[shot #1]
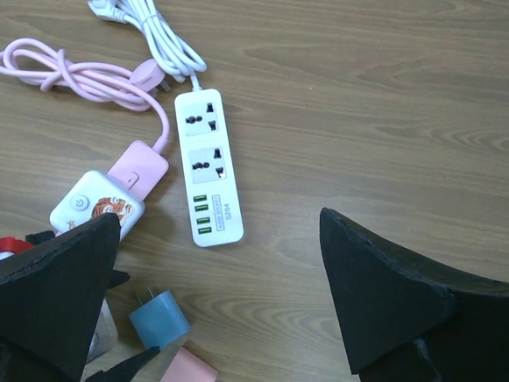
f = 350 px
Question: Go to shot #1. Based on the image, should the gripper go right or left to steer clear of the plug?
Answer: Right

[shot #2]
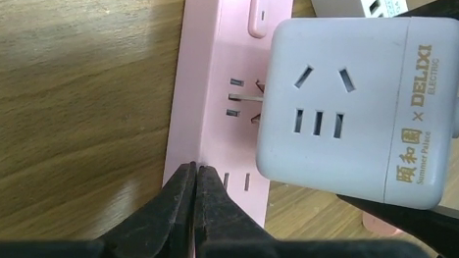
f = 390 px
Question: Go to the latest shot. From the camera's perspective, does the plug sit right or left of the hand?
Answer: Right

